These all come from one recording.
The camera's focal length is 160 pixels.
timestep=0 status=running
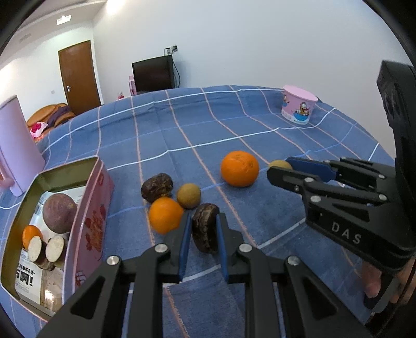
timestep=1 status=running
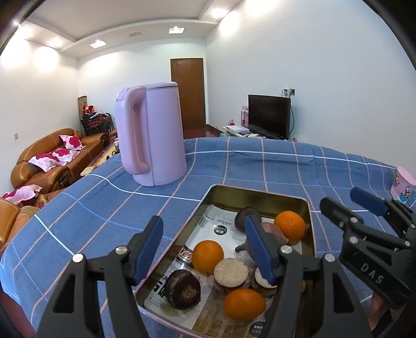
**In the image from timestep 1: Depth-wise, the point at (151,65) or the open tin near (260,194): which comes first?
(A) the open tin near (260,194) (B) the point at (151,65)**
A

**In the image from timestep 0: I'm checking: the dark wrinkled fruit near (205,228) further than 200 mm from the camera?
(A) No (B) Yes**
A

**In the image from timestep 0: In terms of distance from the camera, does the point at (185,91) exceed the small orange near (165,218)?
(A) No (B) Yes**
B

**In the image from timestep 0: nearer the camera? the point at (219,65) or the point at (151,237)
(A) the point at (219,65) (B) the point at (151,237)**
B

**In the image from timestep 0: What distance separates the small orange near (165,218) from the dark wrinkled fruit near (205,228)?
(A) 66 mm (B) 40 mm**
B

